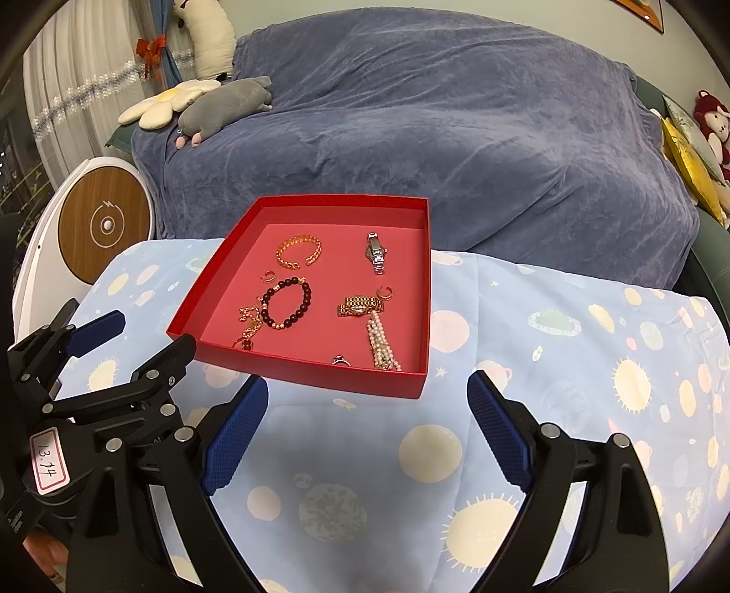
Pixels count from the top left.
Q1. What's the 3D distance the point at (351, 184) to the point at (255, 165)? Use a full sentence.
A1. The distance from the point at (351, 184) to the point at (255, 165) is 31.9 centimetres.

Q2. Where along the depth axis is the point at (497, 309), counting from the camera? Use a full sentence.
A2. Seen from the camera, the point at (497, 309) lies at a depth of 27.2 centimetres.

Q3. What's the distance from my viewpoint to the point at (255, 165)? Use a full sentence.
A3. The distance from the camera to the point at (255, 165) comes out to 75.5 centimetres.

